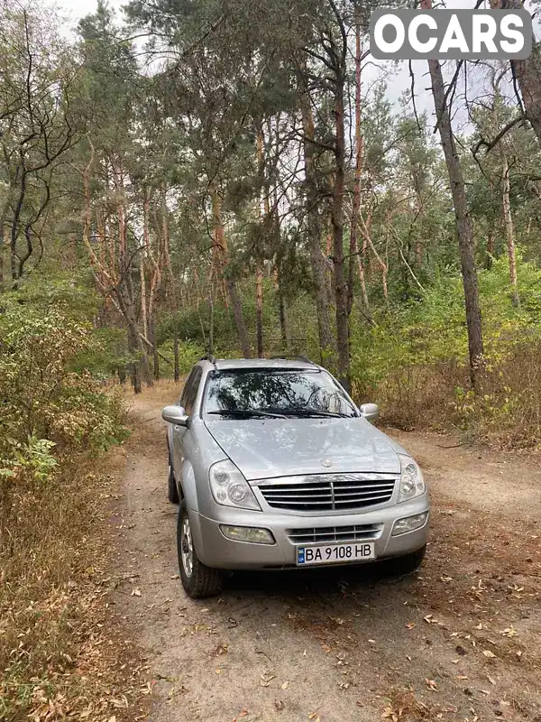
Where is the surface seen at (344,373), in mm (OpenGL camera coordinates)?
(1804, -295, -11664)

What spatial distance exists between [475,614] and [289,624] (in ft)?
4.21

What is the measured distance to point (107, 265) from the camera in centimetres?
2786

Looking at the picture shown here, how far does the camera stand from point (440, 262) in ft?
103

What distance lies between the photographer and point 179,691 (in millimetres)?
2654

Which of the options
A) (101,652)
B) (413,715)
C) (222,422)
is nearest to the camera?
(413,715)

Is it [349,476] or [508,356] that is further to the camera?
[508,356]

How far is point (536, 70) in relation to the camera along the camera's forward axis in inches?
213

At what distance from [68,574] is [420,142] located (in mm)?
32423

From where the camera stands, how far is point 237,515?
10.4 ft

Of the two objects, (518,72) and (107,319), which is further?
(107,319)

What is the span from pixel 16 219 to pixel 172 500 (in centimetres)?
1119

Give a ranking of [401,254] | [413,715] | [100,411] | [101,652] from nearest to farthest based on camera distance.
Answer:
1. [413,715]
2. [101,652]
3. [100,411]
4. [401,254]

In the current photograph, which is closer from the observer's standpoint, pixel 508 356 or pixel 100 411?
pixel 100 411

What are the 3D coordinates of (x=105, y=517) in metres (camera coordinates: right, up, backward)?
(-1.97, -1.86, -5.71)

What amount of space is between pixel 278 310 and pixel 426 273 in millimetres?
10127

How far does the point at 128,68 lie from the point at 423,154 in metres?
22.3

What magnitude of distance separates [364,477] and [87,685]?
204 cm

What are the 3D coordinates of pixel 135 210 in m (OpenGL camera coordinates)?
(-7.15, 7.96, -25.50)

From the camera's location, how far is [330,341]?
1375 centimetres

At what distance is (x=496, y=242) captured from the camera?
33.5 m

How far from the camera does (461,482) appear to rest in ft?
21.8

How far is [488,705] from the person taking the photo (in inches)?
97.4
